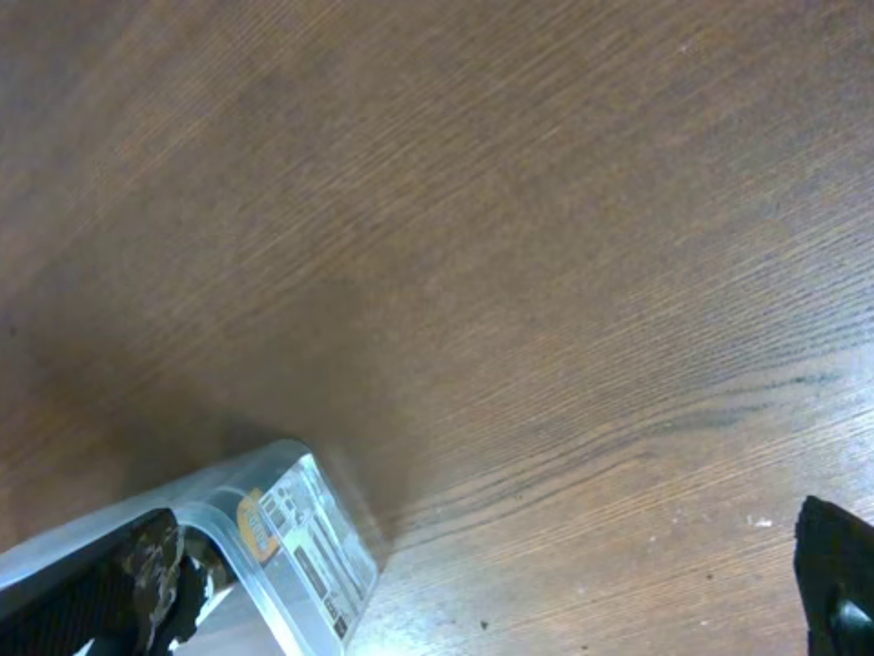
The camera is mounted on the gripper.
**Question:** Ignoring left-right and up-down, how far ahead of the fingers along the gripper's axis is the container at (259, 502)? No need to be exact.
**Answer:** approximately 0.16 meters

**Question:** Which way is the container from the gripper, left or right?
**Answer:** left

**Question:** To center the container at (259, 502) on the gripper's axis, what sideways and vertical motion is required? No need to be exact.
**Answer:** left by 0.11 meters, down by 0.14 meters

